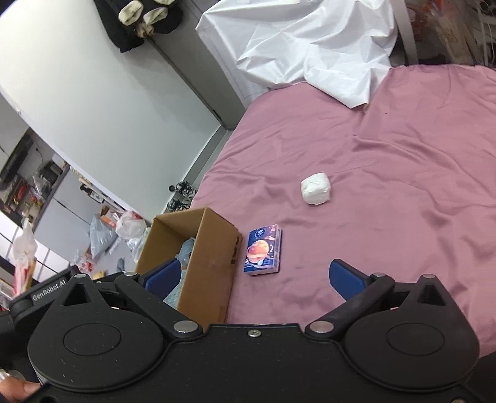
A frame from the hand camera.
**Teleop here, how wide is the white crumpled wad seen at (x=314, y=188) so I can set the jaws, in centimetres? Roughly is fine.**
Somewhere near 4 cm.

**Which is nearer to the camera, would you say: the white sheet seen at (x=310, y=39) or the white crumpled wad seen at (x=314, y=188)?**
Should be the white crumpled wad.

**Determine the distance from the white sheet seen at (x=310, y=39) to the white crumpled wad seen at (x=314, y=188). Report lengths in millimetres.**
Estimated: 563 mm.

